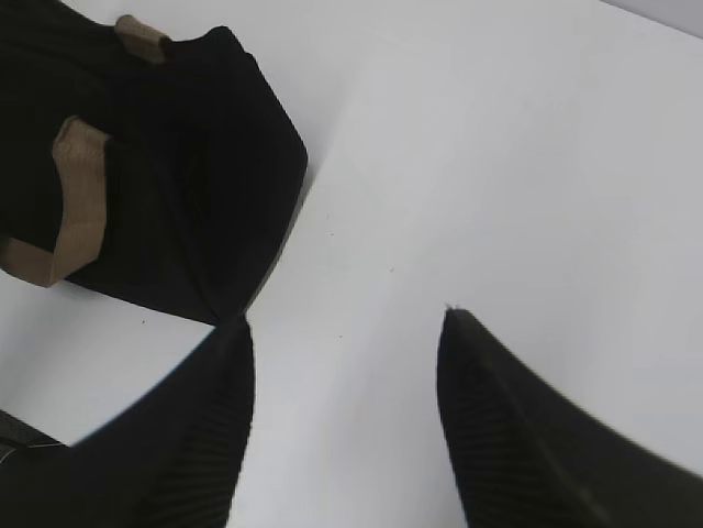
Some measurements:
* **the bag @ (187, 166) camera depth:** 294 millimeters.
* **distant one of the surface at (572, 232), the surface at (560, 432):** The surface at (572, 232).
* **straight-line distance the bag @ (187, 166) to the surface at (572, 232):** 304 millimeters.
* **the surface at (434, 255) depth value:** 434 millimeters.
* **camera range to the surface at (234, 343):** 101 millimeters.
